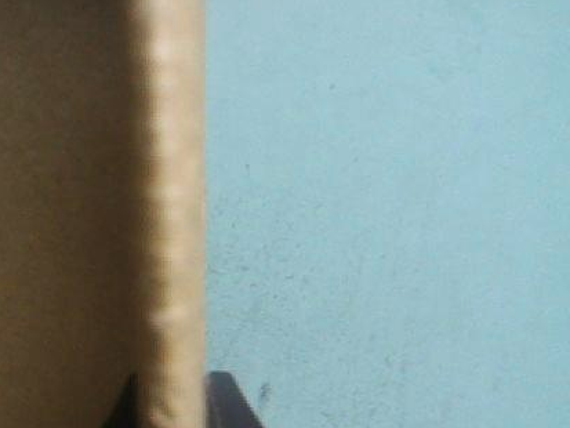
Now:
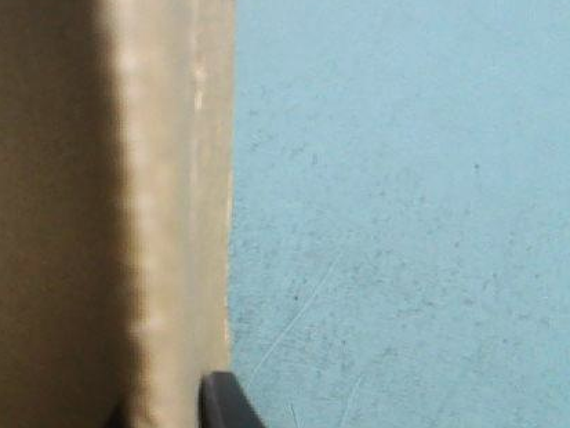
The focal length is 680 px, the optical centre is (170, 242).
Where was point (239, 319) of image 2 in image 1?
hidden
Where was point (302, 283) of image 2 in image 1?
hidden
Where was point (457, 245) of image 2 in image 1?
[230, 223]
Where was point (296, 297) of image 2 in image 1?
hidden
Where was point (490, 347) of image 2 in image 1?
[261, 299]
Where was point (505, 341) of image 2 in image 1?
[273, 293]
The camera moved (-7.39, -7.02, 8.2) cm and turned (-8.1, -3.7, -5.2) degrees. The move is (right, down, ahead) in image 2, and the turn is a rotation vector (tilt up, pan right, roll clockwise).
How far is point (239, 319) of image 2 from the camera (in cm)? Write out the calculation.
Same point in image 1: hidden, so can't triangulate
Depth by eye ≈ 33.1 cm
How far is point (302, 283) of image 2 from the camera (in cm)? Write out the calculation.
Same point in image 1: hidden, so can't triangulate
Depth by eye ≈ 33.6 cm
